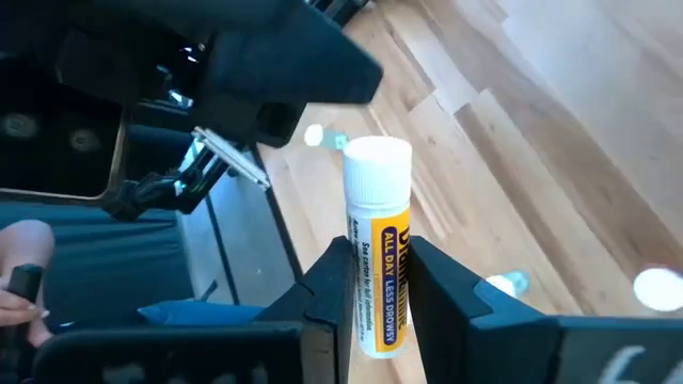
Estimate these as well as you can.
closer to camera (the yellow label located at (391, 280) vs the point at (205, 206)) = the yellow label located at (391, 280)
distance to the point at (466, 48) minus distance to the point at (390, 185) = 29 centimetres
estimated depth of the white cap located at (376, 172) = 9 centimetres
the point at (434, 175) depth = 40 centimetres
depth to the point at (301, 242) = 54 centimetres
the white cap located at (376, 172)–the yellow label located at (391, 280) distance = 3 centimetres
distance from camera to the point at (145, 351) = 4 centimetres
